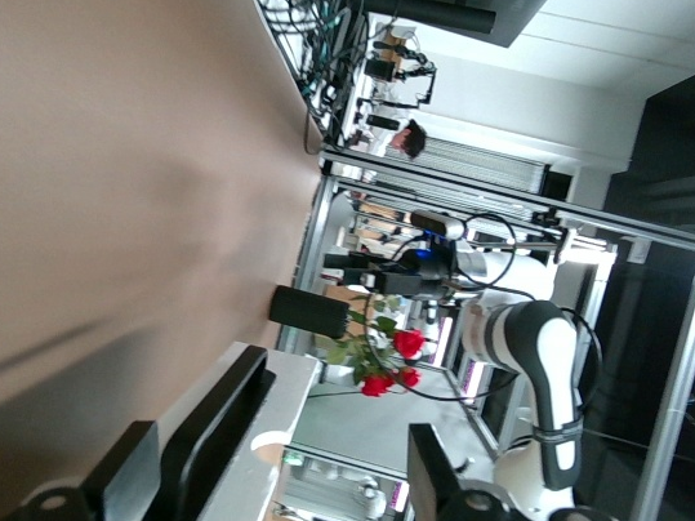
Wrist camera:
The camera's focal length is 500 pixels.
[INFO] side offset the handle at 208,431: 44 mm left
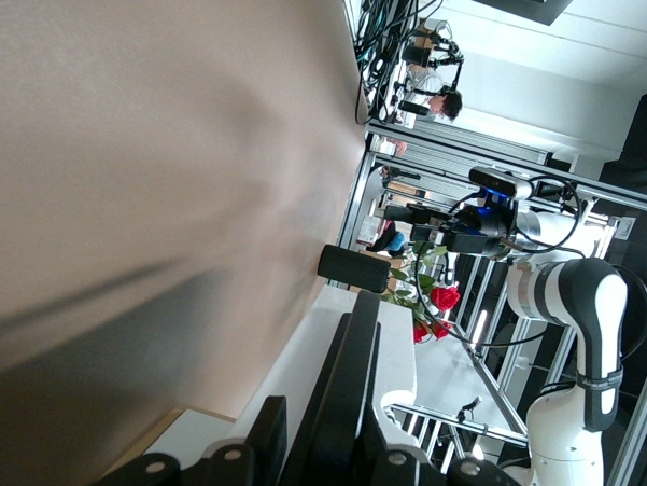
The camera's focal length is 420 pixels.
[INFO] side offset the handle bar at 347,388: 10 mm right
